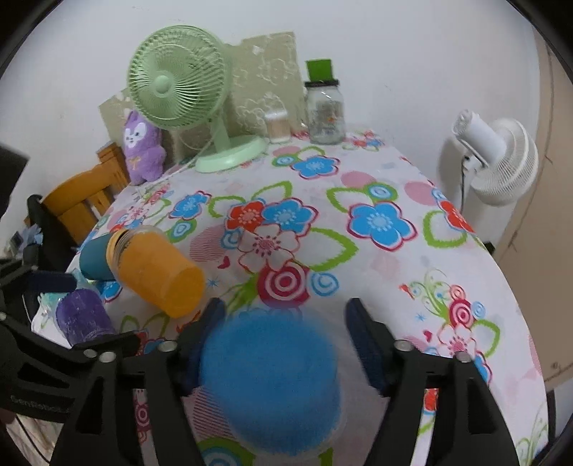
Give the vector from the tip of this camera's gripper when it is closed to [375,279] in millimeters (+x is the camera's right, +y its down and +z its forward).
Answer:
(80, -6, 55)

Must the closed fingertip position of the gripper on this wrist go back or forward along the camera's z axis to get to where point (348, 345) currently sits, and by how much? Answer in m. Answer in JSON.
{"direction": "forward", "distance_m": 0.019}

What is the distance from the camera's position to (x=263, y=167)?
0.390 m

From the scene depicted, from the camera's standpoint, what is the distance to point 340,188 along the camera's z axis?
29.6 centimetres

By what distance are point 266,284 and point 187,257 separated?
0.371ft

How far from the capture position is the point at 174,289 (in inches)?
6.49

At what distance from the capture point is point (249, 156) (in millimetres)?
430

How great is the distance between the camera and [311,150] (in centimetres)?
41.7

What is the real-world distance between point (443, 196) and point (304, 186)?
209 mm

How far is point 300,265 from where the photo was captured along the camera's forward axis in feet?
0.696

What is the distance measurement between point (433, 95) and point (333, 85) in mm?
380

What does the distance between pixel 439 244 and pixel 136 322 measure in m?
0.340

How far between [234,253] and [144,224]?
220mm

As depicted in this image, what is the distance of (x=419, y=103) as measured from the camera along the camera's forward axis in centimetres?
45.2

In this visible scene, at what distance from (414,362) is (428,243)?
17.9 cm

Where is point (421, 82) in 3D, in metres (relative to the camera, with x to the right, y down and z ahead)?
(0.388, -0.461, 0.405)

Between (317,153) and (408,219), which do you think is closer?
(408,219)

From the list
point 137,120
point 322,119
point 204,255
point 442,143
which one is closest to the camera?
point 204,255

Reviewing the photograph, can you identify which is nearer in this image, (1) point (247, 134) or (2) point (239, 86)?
(2) point (239, 86)

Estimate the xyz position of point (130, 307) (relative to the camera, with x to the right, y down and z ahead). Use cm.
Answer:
(-18.3, 7.4, 20.7)

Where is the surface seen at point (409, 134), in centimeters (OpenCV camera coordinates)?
(37.7, -33.3, 52.6)

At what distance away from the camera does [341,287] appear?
0.186 meters

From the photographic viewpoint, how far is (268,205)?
297 mm

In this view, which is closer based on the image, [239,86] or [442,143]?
[239,86]

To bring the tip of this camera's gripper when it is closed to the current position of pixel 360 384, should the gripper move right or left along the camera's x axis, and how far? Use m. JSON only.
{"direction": "right", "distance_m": 0.052}

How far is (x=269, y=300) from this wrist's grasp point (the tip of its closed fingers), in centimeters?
6.4

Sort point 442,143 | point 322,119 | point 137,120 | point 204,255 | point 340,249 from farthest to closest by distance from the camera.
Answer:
point 442,143 → point 137,120 → point 322,119 → point 204,255 → point 340,249
